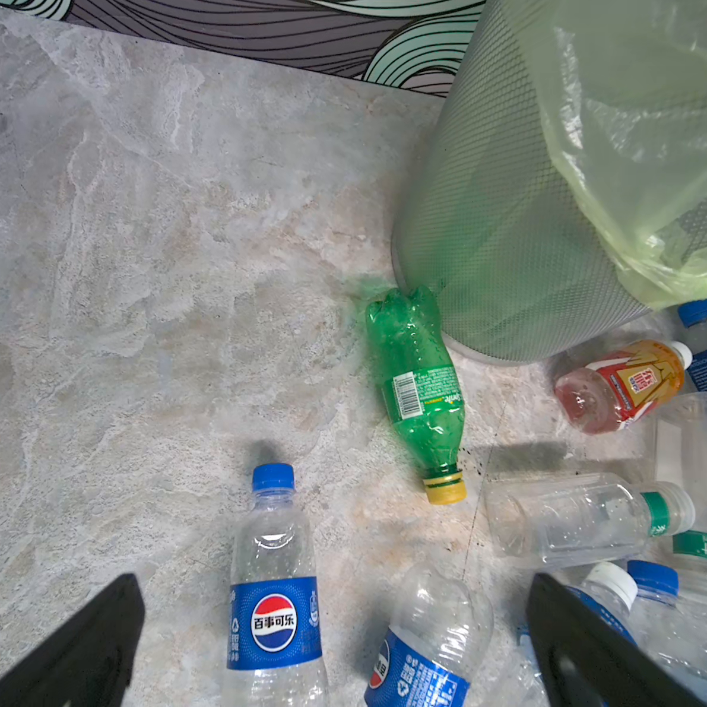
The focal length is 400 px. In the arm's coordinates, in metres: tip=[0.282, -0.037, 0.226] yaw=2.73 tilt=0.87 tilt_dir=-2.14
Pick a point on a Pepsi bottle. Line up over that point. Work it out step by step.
Pepsi bottle: at (272, 617)
Where the gripper would land: (279, 558)
Offset right in the picture ≈ -0.003 m
Offset up in the picture ≈ -0.029 m
Picture right, in the arm's axes = (cos(yaw), sin(yaw)) = (cos(2.73), sin(2.73)) = (-0.916, 0.400)
Picture up, in the arm's axes = (-sin(yaw), cos(yaw)) = (-0.400, -0.916)
Move = offset right × picture right + offset up × picture up = -0.003 × (-0.916, 0.400) + (-0.029) × (-0.400, -0.916) = (0.014, 0.025) m
Goal = tip + move = (0.282, -0.037) + (0.014, 0.025) = (0.296, -0.012) m
Length of the move = √(0.014² + 0.025²) = 0.029 m
Lined up already (within 0.02 m)? 0.029 ≥ 0.02, so no
